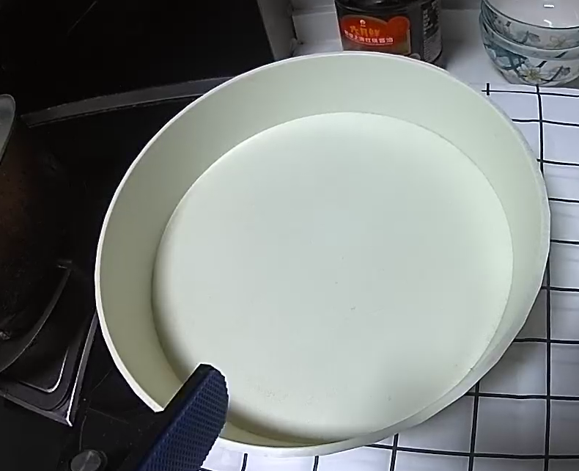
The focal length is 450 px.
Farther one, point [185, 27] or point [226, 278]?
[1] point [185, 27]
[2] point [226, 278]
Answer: [1] point [185, 27]
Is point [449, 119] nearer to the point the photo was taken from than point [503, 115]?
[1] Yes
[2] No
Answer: [2] No
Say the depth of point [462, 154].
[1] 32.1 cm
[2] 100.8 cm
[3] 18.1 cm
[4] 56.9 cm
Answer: [1] 32.1 cm
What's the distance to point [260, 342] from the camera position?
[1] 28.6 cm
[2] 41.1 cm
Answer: [1] 28.6 cm
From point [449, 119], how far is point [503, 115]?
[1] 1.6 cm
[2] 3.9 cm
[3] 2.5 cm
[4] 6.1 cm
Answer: [4] 6.1 cm
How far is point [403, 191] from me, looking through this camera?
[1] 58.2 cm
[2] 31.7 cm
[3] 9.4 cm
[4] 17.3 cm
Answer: [2] 31.7 cm
